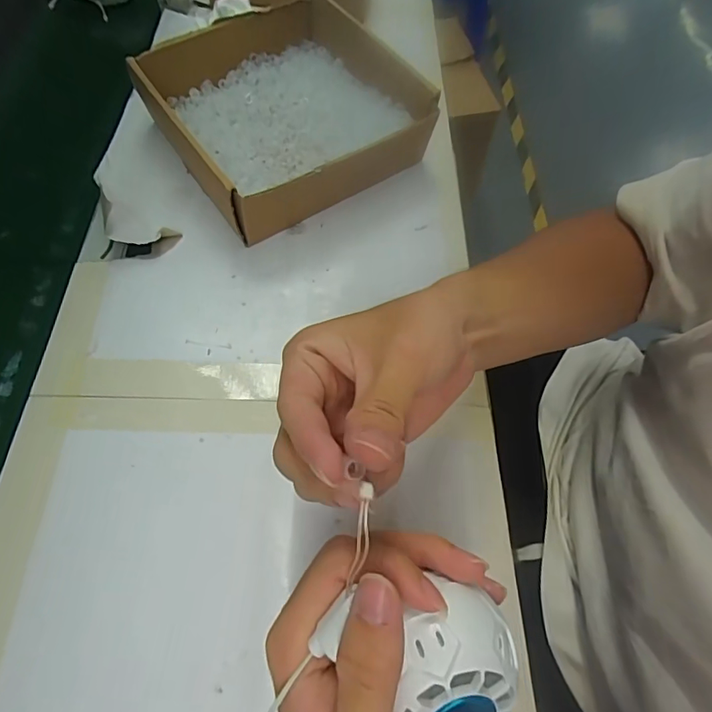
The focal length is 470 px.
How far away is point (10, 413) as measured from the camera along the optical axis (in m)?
0.336

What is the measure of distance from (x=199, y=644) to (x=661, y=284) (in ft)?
1.231

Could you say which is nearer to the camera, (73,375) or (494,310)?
(494,310)

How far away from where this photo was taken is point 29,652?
0.889 ft

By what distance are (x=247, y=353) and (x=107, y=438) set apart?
0.114m

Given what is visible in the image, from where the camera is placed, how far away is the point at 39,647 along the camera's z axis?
0.273 metres

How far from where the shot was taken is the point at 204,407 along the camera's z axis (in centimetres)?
33.6

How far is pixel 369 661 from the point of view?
0.162 m

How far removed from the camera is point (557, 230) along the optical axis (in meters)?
0.347

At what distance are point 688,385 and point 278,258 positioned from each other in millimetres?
304

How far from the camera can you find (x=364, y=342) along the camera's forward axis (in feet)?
0.706

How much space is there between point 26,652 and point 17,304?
0.254 m

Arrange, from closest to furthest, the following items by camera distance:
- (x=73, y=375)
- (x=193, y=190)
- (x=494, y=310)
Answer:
(x=494, y=310) → (x=73, y=375) → (x=193, y=190)

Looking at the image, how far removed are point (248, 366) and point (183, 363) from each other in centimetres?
4.9

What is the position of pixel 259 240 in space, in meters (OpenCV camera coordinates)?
(-0.086, -0.102, 0.400)

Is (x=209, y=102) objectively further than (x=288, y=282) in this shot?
Yes

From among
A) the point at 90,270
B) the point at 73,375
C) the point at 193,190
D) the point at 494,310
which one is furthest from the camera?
the point at 193,190

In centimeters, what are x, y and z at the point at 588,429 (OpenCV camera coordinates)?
(21.8, 6.8, 46.2)

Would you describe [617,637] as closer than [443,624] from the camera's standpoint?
No

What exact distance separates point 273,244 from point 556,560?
379 millimetres

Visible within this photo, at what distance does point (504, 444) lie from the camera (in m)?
0.493

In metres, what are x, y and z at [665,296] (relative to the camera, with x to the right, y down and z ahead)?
(0.213, -0.043, 0.334)

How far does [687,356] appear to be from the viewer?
0.987 ft
